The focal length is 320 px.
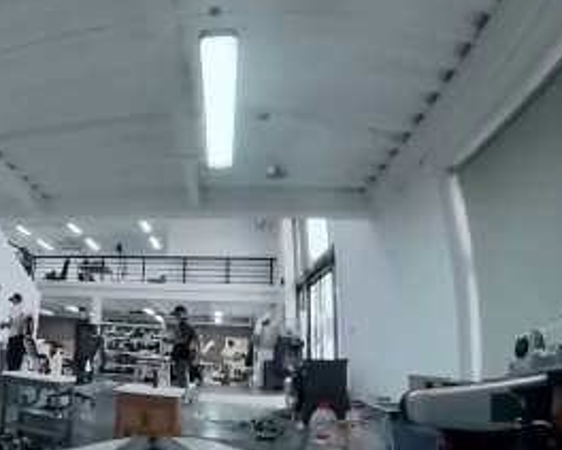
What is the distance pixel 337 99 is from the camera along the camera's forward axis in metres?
2.494

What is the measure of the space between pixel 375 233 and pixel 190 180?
87.13 inches

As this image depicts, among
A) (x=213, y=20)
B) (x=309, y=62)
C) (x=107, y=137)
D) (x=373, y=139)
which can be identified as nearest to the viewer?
(x=213, y=20)

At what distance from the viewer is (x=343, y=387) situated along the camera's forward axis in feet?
11.487

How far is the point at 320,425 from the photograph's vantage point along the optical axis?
2.822 m

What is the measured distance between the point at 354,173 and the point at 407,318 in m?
1.503

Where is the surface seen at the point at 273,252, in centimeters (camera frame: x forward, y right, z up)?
(663.2, -13.7, -54.9)

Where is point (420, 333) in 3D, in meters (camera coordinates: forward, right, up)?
(2.894, 1.282, -0.905)

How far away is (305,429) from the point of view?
2845 mm

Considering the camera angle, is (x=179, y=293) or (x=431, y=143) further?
(x=179, y=293)

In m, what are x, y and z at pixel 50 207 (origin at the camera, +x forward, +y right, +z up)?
(3.192, -2.707, 0.302)

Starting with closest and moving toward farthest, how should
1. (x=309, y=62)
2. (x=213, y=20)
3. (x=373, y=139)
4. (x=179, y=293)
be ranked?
(x=213, y=20) → (x=309, y=62) → (x=373, y=139) → (x=179, y=293)

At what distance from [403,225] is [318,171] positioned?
3.211 ft

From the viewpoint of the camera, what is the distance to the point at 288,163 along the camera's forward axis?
325.5 centimetres

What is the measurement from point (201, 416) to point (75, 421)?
173.1cm

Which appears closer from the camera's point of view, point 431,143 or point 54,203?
point 431,143

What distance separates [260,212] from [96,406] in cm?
336.2

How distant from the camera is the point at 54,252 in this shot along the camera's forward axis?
16.429 ft

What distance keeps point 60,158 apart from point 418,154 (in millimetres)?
3254

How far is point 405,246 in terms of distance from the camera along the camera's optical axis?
3.304 metres

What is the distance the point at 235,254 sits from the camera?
21.026ft

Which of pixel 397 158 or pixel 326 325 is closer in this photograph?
pixel 397 158

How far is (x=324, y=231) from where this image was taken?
21.782ft
